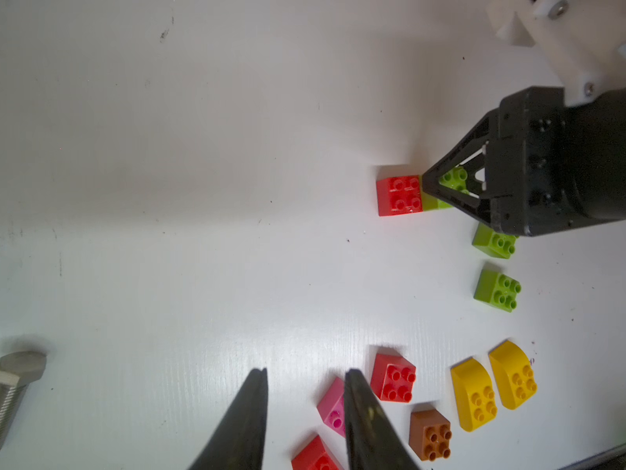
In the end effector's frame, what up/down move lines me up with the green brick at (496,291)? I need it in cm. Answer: down: 8.2 centimetres
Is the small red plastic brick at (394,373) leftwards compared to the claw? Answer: no
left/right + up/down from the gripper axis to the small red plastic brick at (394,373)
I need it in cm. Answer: right: 7.9 centimetres and down: 12.2 centimetres
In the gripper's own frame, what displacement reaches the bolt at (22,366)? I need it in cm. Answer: left: 18.0 centimetres, down: 5.6 centimetres and forward: 5.0 centimetres
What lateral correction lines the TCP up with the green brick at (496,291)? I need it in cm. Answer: right: 19.6 centimetres
